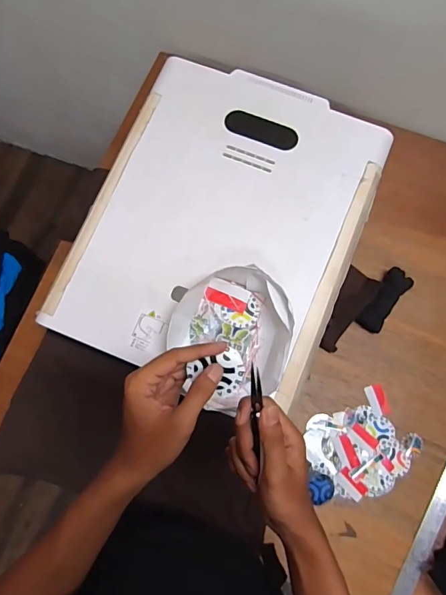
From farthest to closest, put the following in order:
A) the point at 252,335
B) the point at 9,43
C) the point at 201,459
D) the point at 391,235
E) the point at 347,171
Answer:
the point at 9,43, the point at 391,235, the point at 201,459, the point at 347,171, the point at 252,335

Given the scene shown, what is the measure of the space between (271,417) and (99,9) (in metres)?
1.980

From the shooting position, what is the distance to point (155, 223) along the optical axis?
0.634 m

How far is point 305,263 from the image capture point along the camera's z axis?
2.034ft

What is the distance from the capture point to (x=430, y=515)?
0.683 metres

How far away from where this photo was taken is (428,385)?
74.5cm

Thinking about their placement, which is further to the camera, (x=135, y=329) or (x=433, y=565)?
(x=433, y=565)

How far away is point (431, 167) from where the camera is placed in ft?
2.757

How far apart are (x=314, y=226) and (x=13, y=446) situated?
23.99 inches

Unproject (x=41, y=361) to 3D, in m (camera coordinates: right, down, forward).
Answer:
(-0.307, 0.109, 0.663)

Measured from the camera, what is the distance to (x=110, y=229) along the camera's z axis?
628 mm

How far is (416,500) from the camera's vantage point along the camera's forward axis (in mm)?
689

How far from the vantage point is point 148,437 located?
358 millimetres

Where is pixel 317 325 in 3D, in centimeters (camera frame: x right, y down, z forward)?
(13.9, 4.3, 59.9)

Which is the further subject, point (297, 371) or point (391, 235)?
point (391, 235)

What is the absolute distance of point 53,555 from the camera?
1.133 ft

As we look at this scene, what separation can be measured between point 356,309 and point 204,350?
0.477 m

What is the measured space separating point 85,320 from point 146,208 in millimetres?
199

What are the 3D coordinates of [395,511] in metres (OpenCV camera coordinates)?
(0.293, 0.367, 0.682)

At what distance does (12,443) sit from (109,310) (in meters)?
0.301

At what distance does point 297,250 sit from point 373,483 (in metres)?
0.426

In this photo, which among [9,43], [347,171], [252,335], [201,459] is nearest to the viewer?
[252,335]

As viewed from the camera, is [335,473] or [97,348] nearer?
[97,348]
